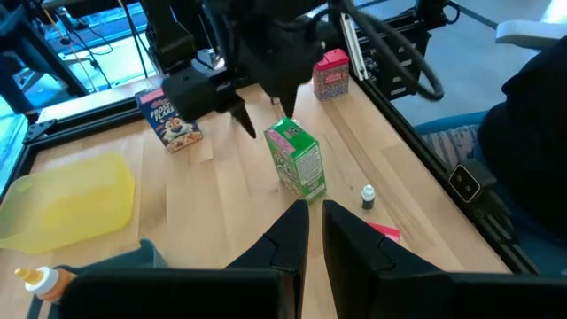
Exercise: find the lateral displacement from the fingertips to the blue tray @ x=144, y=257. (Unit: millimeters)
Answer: Left by 212 millimeters.
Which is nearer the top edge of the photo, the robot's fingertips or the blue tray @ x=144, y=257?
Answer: The robot's fingertips are nearer the top of the photo than the blue tray @ x=144, y=257.
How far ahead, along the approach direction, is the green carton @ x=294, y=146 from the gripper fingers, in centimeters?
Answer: ~25.1 centimeters.
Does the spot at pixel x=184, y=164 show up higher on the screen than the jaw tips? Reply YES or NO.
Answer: YES.
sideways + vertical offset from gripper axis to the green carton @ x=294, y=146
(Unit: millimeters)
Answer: Left by 1 millimeter, then down by 50 millimeters.
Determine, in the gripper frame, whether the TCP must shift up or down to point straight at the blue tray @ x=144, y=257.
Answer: Move down.
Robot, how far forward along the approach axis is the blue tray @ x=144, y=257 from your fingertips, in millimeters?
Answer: ~237 millimeters.
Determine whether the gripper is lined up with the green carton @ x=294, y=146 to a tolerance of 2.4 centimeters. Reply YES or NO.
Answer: NO.
